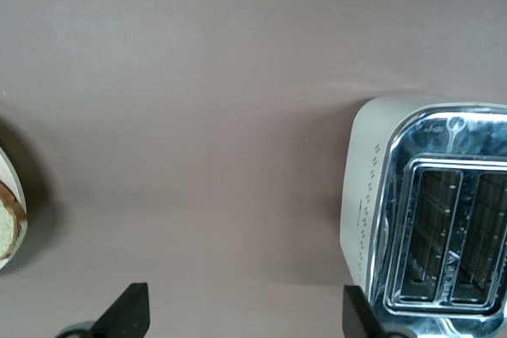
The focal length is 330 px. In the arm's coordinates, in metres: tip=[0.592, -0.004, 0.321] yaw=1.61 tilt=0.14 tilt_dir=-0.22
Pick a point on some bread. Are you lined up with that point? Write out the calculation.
Bread: pixel (11, 222)
Going straight down, the gripper lands at: (268, 156)
Gap right in the image: about -0.351 m
Gap up in the image: about -0.075 m
Image right, in the arm's axes = (cos(yaw), sin(yaw)) = (cos(1.61), sin(1.61)) = (-0.039, 0.999)
Image up, in the arm's axes = (-sin(yaw), cos(yaw)) = (-0.999, -0.039)
Move = gap right * image right + gap up * image up = -0.351 * (-0.039, 0.999) + (-0.075) * (-0.999, -0.039) = (0.089, -0.348) m
Goal = tip + move = (0.592, -0.004) + (0.089, -0.348) = (0.681, -0.352) m
Length of the move = sqrt(0.089^2 + (-0.348)^2) = 0.359 m
Lined up (within 0.02 m)? 0.359 >= 0.02, so no
